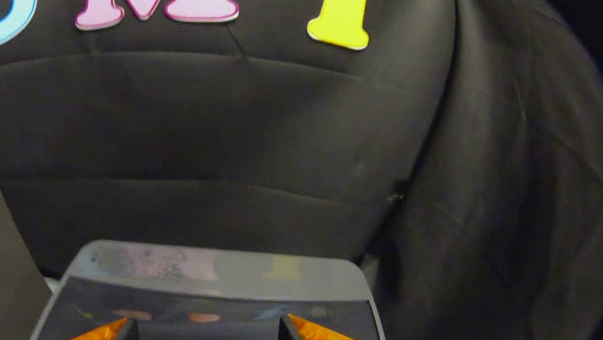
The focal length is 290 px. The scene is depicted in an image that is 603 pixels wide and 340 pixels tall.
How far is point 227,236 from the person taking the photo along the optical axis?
0.748 m

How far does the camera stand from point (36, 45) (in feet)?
1.268

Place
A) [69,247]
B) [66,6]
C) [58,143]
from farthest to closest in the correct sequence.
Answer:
[69,247], [58,143], [66,6]

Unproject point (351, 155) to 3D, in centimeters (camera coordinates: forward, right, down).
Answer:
(72.4, 12.9, -4.3)

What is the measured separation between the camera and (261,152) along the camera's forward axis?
663 mm

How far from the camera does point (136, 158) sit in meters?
0.587

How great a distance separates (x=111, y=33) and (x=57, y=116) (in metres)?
0.264

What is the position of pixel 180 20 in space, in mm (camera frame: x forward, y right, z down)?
(485, -217, -371)

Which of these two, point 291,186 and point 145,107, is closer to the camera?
point 145,107

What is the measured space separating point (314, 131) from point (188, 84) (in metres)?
0.308

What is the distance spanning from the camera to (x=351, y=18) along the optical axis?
0.570m

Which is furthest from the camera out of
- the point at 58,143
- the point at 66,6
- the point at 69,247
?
the point at 69,247

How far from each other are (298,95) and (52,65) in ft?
1.900

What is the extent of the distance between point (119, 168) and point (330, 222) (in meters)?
0.585

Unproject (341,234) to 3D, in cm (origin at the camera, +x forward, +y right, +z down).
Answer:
(83.7, 12.7, 21.2)

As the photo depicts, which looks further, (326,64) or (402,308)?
(402,308)

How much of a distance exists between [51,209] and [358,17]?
98.8cm

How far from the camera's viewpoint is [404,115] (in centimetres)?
70.7

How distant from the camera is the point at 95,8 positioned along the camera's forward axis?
1.336ft

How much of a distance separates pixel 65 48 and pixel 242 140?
1.619 ft

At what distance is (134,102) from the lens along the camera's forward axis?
534 millimetres

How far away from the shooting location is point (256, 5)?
51.3 centimetres
